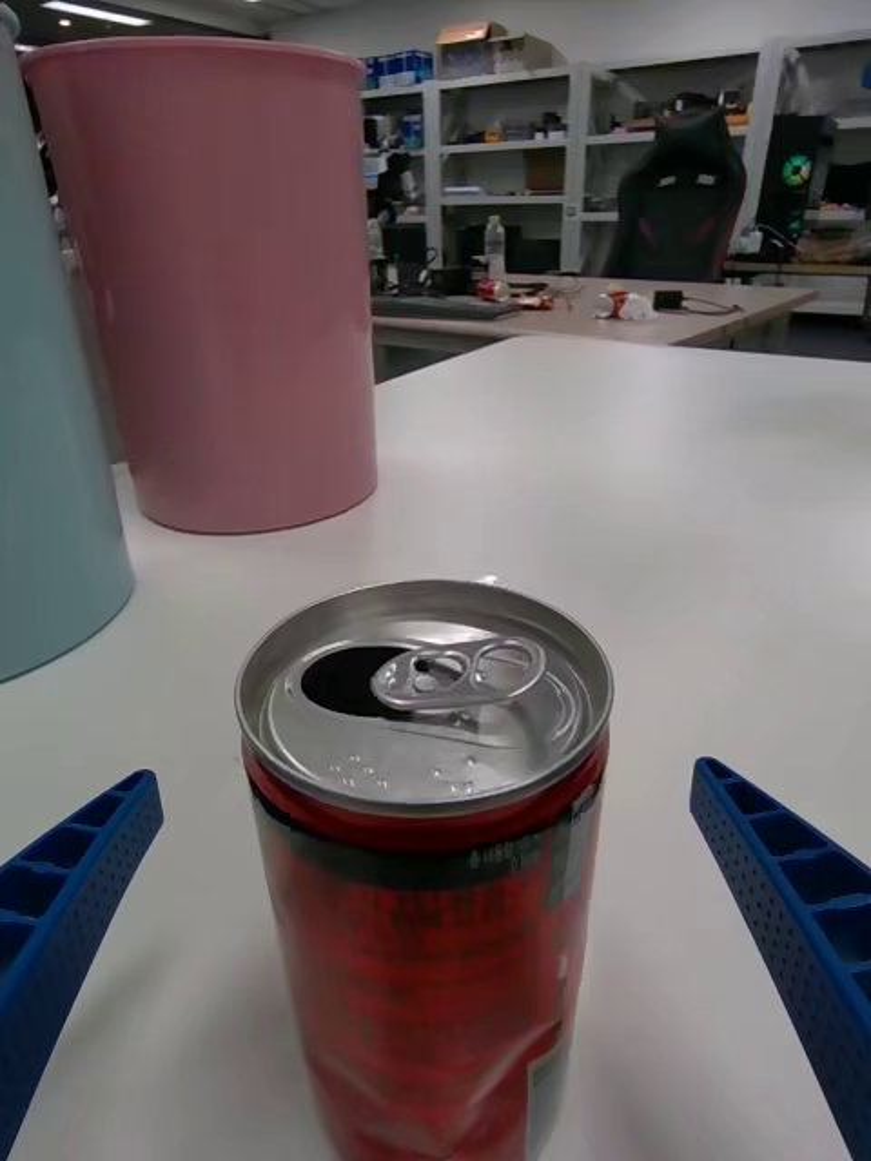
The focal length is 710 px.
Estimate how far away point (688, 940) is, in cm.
17.3
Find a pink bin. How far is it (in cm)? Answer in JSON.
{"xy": [218, 236], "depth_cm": 31.9}
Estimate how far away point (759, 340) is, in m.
2.205
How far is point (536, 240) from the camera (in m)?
6.729
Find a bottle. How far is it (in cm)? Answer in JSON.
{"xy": [494, 240], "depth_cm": 230.1}
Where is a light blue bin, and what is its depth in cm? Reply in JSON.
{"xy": [64, 563], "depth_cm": 28.4}
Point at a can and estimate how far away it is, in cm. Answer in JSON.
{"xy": [427, 808], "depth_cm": 8.1}
